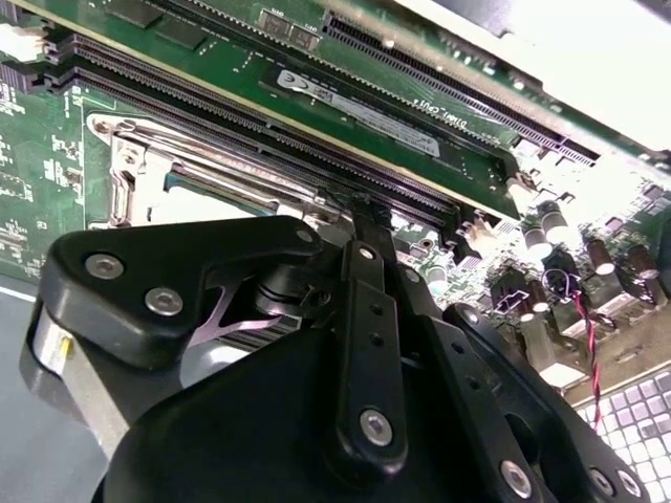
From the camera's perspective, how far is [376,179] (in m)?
0.14

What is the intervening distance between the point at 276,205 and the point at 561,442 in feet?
0.37

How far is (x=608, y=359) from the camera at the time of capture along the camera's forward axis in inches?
6.47

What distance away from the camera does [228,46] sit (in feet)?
0.35

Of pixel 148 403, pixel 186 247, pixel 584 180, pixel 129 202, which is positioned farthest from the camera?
pixel 129 202

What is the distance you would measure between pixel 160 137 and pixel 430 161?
9.1cm

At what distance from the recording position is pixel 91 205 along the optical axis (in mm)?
171

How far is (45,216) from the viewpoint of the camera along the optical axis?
0.18 metres

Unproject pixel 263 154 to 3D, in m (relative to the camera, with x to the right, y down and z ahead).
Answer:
(-0.024, -0.032, 0.140)

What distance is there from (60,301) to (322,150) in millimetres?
89

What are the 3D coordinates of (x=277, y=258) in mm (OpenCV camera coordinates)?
(-14, 2, 101)

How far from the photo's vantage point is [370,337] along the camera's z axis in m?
0.08

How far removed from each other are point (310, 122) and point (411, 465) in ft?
0.25

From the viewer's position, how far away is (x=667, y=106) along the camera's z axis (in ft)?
0.16

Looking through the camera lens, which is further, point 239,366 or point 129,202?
point 129,202

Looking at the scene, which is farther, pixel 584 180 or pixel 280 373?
pixel 584 180

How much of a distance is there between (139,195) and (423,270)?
0.380 feet

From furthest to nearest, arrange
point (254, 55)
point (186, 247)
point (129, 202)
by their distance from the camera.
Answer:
point (129, 202), point (254, 55), point (186, 247)

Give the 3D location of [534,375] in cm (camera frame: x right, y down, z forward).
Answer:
(4.9, 3.1, 10.1)

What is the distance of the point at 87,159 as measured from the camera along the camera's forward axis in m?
0.15

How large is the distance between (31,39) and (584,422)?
16.4 centimetres

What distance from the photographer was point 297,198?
0.15 m
